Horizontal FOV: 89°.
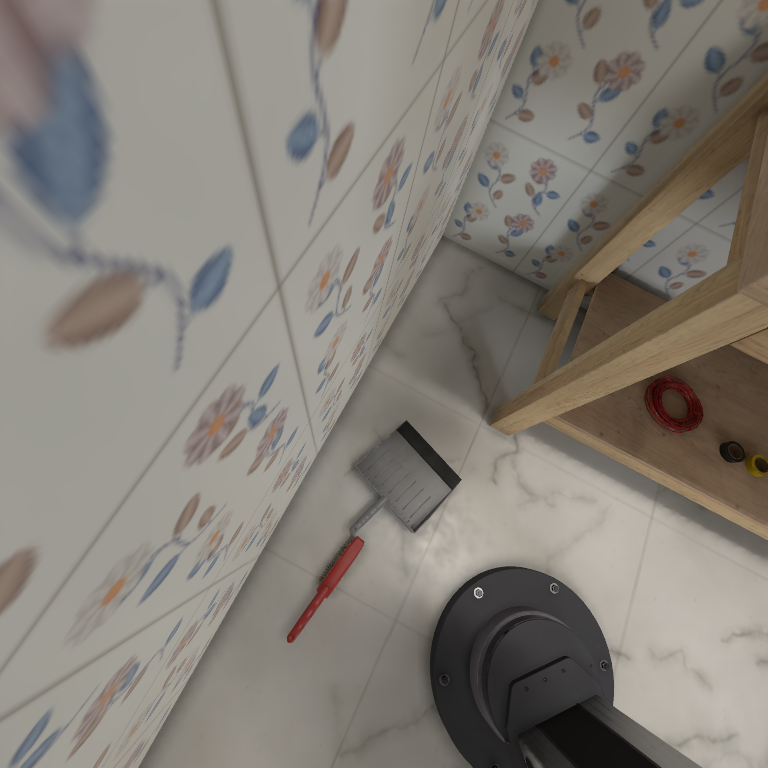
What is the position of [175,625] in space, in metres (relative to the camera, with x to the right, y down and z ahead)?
(-0.275, 0.319, 0.513)

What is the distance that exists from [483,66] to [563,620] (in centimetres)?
124.2

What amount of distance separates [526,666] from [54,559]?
3.419 feet

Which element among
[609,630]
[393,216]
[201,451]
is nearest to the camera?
[201,451]

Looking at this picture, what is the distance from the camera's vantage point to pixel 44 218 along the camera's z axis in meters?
0.109

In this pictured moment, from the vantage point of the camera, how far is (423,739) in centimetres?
95.4

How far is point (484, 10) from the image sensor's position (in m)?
0.433

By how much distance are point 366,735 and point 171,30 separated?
4.146 ft

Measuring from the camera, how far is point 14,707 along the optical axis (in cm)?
22.7

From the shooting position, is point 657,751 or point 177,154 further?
point 657,751

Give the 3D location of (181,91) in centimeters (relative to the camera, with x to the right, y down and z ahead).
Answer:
(-6.7, -9.7, 12.9)

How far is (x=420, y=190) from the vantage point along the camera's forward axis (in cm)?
60.5

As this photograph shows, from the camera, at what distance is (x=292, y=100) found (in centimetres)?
18.8

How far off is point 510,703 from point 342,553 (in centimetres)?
49.6

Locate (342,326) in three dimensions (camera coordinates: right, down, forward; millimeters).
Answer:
(-60, -83, 564)

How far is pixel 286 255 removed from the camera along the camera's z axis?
268mm

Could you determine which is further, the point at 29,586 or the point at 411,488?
the point at 411,488

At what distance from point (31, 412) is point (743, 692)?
1700mm

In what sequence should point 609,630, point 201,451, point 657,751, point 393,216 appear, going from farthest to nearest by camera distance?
1. point 609,630
2. point 657,751
3. point 393,216
4. point 201,451

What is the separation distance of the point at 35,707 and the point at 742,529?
5.572 ft

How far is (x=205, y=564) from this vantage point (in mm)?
501

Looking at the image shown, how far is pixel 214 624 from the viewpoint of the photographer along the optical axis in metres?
0.873

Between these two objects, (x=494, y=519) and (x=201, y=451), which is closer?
(x=201, y=451)
